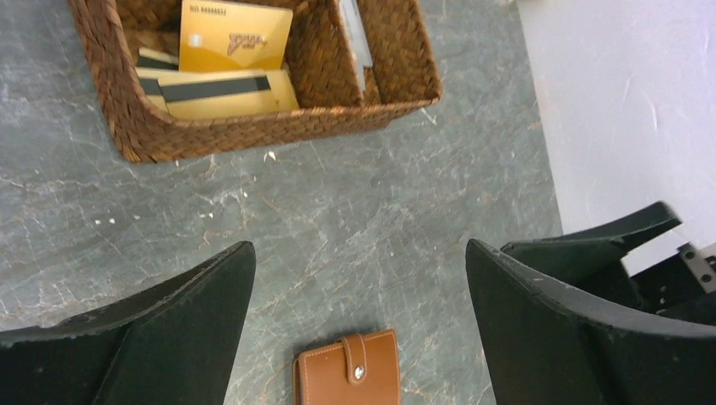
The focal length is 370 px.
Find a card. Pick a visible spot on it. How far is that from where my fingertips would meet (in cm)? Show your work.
Where the fingertips would meet: pixel (359, 249), depth ≈ 14.9 cm
Card: pixel (235, 33), depth ≈ 26.5 cm
Forward = object depth - fingertip depth = 26.5 - 14.9 = 11.6 cm
Right of the fingertips ≈ -9.2 cm
Down from the fingertips ≈ -14.3 cm
Straight-line distance = sqrt(forward^2 + right^2 + down^2) = sqrt(11.6^2 + (-9.2)^2 + (-14.3)^2) = 20.6 cm
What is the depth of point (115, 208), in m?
0.227
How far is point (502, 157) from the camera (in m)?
0.572
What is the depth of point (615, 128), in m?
0.645
